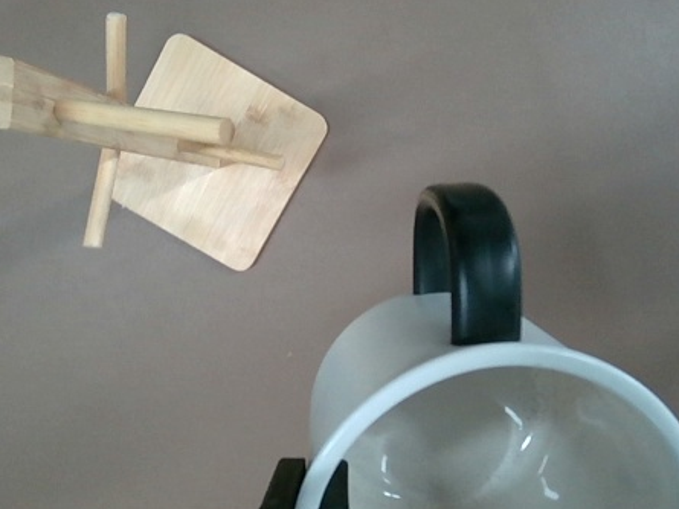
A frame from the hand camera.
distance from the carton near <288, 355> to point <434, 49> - Can't see any carton
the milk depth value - Not found
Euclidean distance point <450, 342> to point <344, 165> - 43cm
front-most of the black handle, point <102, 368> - The black handle
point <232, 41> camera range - 54cm
